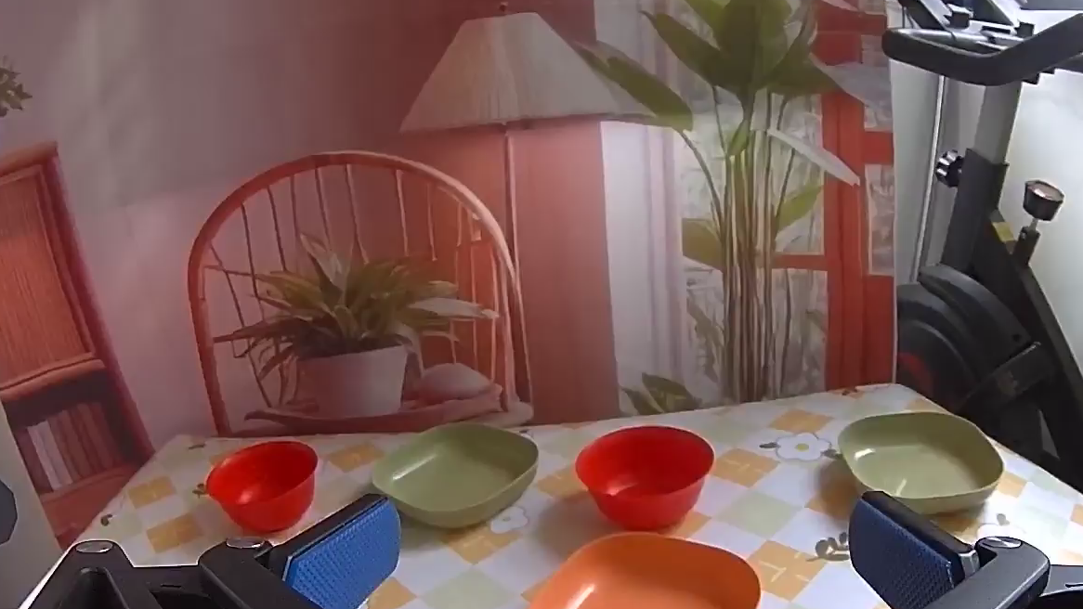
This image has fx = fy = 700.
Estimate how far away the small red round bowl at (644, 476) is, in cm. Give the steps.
True size ≈ 11.1 cm
Edges: (578, 477), (705, 477)
Size in pixels = 705 - 578 = 127 px
Distance = focal length · true size / size in pixels = 700 · 11.1 / 127 = 61.2 cm
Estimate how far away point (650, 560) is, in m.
0.509
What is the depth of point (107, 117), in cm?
61.7
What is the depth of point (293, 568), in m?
0.093
